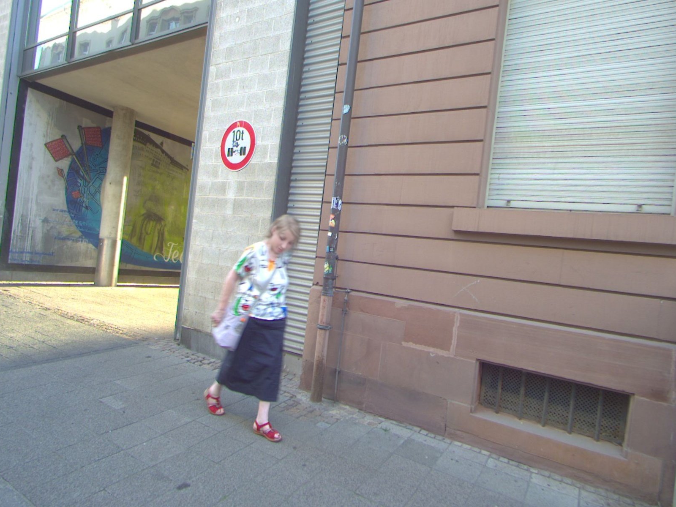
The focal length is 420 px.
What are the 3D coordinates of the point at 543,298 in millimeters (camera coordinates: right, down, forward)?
(1555, 331, 3153)

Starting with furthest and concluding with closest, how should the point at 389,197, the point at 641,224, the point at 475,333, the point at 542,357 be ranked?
the point at 389,197
the point at 475,333
the point at 542,357
the point at 641,224

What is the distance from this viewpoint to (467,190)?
138 inches

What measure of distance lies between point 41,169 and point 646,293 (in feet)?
36.3

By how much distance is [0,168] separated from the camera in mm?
8682

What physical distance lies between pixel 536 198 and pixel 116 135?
984 cm

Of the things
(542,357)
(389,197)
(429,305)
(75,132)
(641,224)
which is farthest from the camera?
(75,132)

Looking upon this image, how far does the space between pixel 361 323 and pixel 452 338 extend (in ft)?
2.79

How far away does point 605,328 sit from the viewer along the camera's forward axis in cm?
294

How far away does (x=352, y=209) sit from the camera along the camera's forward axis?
13.3 ft

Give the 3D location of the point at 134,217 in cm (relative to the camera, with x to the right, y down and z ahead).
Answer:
(-551, -93, 1128)

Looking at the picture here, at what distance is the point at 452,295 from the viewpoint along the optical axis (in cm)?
351

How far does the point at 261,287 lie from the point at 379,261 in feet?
4.01

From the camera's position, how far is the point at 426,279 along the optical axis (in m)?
3.63

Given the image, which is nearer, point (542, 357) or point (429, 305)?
point (542, 357)

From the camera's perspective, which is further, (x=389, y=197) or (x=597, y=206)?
(x=389, y=197)

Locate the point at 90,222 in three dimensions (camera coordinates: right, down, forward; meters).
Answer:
(-6.14, -0.73, 10.32)

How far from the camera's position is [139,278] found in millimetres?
11547

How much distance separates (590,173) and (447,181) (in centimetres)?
109

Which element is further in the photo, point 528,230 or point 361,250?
point 361,250

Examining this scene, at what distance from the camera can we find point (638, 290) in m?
2.87

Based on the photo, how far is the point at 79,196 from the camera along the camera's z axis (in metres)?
10.0

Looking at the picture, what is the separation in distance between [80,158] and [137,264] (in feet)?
9.75
